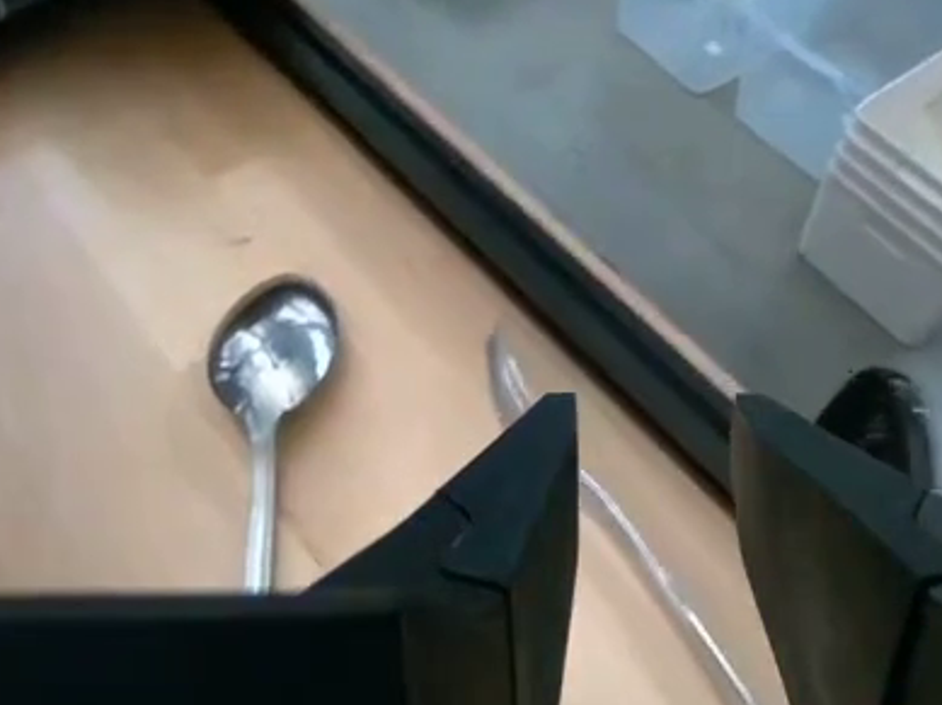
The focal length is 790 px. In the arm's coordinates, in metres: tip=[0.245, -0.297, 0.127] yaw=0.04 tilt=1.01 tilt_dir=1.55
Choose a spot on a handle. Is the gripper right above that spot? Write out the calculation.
Handle: at (267, 466)
Going straight down, the gripper lands at: (570, 659)
Offset right in the image ≈ -0.091 m
Offset up in the image ≈ 0.050 m
Image right, in the arm's axes = (cos(yaw), sin(yaw)) = (cos(0.04), sin(0.04)) = (0.999, 0.040)
Image up, in the arm's axes = (-sin(yaw), cos(yaw)) = (-0.040, 0.999)
Move = offset right × image right + offset up × image up = -0.091 × (0.999, 0.040) + 0.050 × (-0.040, 0.999) = (-0.093, 0.046) m
Target = tip + move = (0.245, -0.297) + (-0.093, 0.046) = (0.152, -0.251) m
Distance to move = √((-0.093)² + 0.046²) = 0.104 m
Lined up (within 0.02 m)? 0.104 ≥ 0.02, so no
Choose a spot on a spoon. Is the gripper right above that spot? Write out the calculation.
Spoon: at (272, 357)
Going straight down, the gripper lands at: (570, 659)
Offset right in the image ≈ -0.097 m
Offset up in the image ≈ 0.086 m
Image right, in the arm's axes = (cos(yaw), sin(yaw)) = (cos(0.04), sin(0.04)) = (0.999, 0.040)
Image up, in the arm's axes = (-sin(yaw), cos(yaw)) = (-0.040, 0.999)
Move = offset right × image right + offset up × image up = -0.097 × (0.999, 0.040) + 0.086 × (-0.040, 0.999) = (-0.100, 0.082) m
Target = tip + move = (0.245, -0.297) + (-0.100, 0.082) = (0.145, -0.215) m
Distance to move = √((-0.100)² + 0.082²) = 0.129 m
Lined up (within 0.02 m)? 0.129 ≥ 0.02, so no
